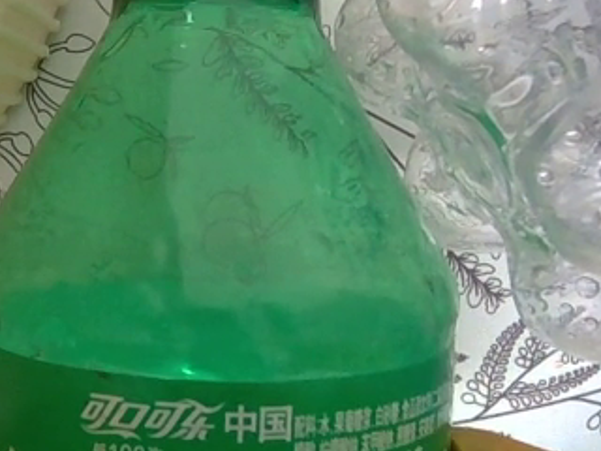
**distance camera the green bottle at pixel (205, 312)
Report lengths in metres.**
0.068

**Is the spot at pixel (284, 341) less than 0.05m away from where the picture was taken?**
No

